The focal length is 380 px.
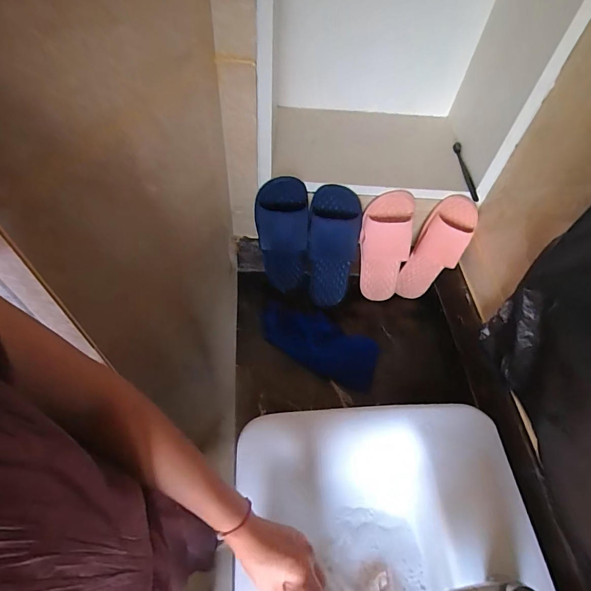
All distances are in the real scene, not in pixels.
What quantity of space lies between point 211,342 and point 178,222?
50.4cm

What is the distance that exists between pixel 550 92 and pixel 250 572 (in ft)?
2.555

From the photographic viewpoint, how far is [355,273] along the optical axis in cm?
94.1

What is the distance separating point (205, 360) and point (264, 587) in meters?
0.740

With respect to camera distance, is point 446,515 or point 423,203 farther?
point 423,203

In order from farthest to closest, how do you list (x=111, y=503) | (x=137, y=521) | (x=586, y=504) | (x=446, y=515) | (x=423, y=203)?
(x=423, y=203)
(x=446, y=515)
(x=586, y=504)
(x=137, y=521)
(x=111, y=503)

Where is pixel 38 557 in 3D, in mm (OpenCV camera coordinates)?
(-138, 141, 206)

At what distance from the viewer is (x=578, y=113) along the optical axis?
0.552 metres

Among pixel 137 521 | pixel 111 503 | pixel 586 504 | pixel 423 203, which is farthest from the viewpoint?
pixel 423 203

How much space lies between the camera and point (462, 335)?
2.826 ft

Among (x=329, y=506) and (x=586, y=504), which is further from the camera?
(x=329, y=506)

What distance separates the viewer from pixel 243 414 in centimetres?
75.6

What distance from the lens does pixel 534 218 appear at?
0.673m

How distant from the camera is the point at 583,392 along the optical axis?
49.1 cm

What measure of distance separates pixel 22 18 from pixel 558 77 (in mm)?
667

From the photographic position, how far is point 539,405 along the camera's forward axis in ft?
1.892

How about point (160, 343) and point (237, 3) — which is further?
point (160, 343)

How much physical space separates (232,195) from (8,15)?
18.62 inches

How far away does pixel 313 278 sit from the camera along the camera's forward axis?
0.872 meters

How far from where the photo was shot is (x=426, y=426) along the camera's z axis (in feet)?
2.152

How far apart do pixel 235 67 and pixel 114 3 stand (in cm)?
20.4

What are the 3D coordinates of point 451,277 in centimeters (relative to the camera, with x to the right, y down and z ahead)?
(34.6, -4.0, 85.1)

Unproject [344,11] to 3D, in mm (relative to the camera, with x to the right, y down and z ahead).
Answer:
(92, -535, 723)
